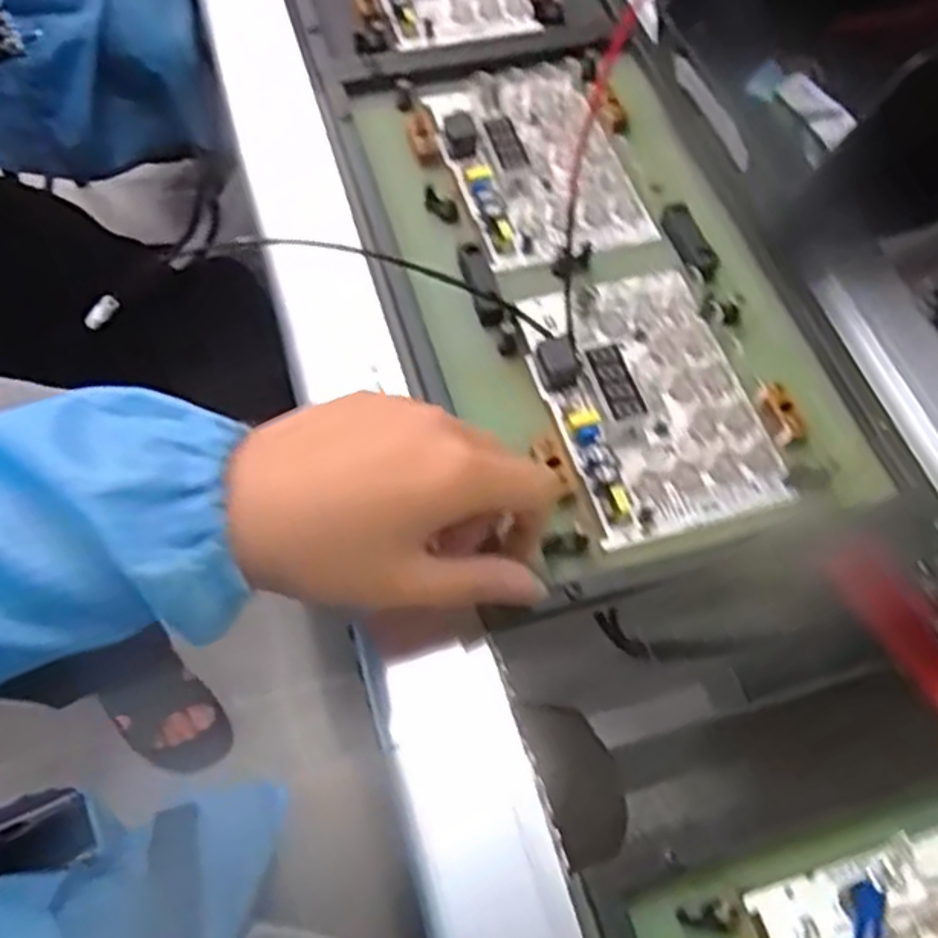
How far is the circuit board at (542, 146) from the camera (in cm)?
48.3
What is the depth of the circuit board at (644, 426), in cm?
41.1
